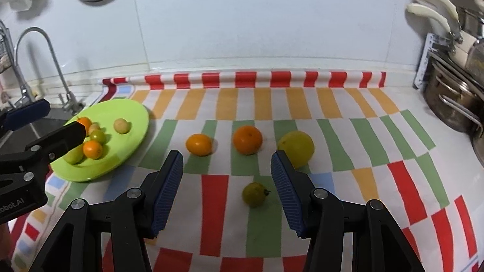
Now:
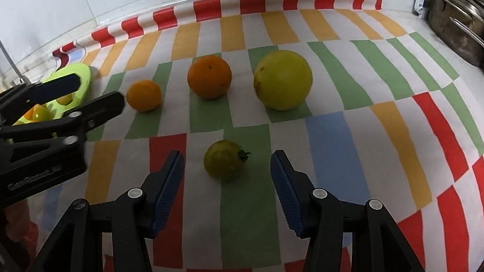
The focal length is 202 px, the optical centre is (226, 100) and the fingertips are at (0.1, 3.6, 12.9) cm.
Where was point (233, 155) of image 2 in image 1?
[260, 191]
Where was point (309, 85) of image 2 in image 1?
[312, 153]
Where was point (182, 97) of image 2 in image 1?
[225, 149]
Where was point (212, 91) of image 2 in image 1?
[249, 150]
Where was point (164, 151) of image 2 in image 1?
[212, 185]
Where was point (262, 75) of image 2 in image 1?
[283, 146]
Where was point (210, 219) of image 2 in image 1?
[241, 228]
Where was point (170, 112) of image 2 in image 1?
[216, 158]
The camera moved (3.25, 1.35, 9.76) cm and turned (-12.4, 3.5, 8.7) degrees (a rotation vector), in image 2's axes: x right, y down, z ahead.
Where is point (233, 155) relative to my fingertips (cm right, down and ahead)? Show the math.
Match in image 1: (260, 191)
Lens distortion: too large to triangulate
Depth by eye ≈ 12.7 cm
Right of the camera = (x − centre x) × depth / focal length = (233 − 226) × 12.7 / 202 = 0.4 cm
Down from the camera = (y − centre y) × depth / focal length = (155 − 100) × 12.7 / 202 = 3.5 cm
From the fingertips = (right, down, depth) − fingertips = (0.4, 3.5, 12.7) − (0.1, 3.6, 12.9) = (0.3, -0.1, -0.2) cm
Between the fingers? yes
